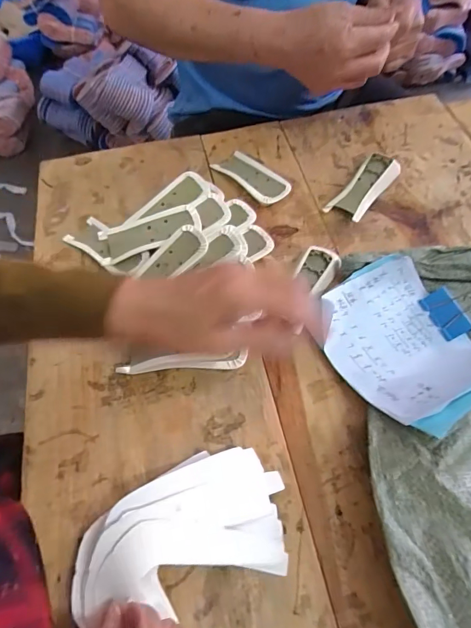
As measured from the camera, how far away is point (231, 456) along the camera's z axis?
1.116 ft

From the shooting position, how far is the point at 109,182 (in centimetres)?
52.9

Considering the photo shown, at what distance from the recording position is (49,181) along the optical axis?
1.760ft

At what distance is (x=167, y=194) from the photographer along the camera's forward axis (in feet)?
1.58

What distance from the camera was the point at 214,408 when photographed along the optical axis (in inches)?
14.64

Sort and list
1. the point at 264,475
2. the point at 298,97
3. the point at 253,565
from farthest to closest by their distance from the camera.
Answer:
the point at 298,97
the point at 264,475
the point at 253,565

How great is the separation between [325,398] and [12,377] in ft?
3.77

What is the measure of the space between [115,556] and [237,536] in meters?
0.09

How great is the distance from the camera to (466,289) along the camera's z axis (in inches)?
16.64

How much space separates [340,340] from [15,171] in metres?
1.71

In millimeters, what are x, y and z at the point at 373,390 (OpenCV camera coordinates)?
(126, 70, 355)

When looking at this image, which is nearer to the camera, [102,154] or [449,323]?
[449,323]

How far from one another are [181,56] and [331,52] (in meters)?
0.22

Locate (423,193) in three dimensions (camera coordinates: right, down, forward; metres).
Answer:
(0.244, -0.157, 0.505)

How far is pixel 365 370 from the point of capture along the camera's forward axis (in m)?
0.37

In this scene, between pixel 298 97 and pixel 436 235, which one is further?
pixel 298 97

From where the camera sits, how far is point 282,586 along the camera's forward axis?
11.80 inches

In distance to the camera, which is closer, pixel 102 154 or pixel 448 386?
pixel 448 386

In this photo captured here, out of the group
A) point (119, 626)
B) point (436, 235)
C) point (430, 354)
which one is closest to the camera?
point (119, 626)

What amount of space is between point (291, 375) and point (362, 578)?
6.78 inches

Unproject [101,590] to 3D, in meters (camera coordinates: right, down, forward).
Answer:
(-0.095, 0.196, 0.276)

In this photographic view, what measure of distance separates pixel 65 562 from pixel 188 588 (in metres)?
0.10

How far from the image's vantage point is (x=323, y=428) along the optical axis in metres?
0.36
